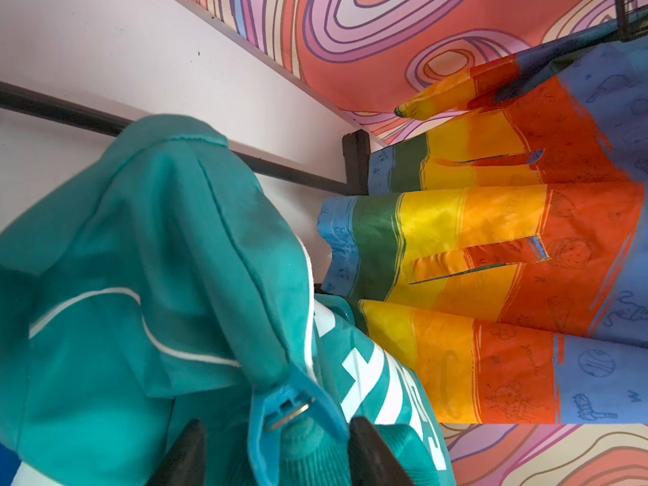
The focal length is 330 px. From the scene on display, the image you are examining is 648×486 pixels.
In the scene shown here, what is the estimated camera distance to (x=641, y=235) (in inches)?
10.60

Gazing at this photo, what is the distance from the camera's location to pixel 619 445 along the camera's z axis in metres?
0.59

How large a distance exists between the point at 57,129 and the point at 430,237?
1.229 feet

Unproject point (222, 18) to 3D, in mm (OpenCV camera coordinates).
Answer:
(-151, -308, 474)

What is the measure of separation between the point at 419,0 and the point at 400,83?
0.489ft

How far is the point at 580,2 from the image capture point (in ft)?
1.71

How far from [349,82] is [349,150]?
0.11m

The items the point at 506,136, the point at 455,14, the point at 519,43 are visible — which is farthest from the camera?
the point at 519,43

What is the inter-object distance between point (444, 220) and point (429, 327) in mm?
99

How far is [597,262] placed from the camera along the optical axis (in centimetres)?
28.7

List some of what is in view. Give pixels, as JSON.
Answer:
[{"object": "teal jacket", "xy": [134, 267]}, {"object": "blue clothespin", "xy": [285, 407]}]

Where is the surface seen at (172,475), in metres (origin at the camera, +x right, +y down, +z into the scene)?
(-0.033, 0.048, 0.067)

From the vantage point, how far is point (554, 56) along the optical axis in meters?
0.46

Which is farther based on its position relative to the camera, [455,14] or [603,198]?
[455,14]

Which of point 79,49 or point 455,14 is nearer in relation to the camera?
point 79,49

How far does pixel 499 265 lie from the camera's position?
333 mm

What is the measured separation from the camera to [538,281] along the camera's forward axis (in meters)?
0.31

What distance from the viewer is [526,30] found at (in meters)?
0.56
